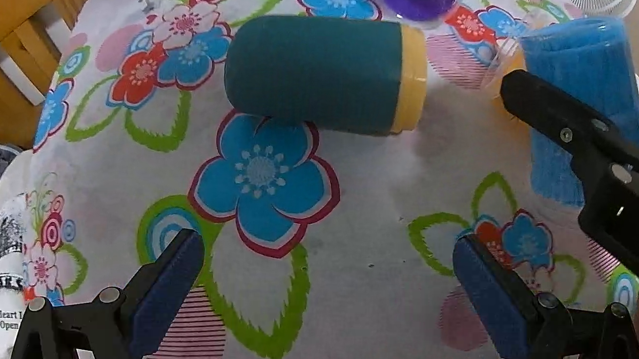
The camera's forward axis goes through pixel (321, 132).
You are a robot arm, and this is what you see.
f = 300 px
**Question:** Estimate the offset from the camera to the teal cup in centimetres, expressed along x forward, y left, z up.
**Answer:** (14.8, 0.1, 3.6)

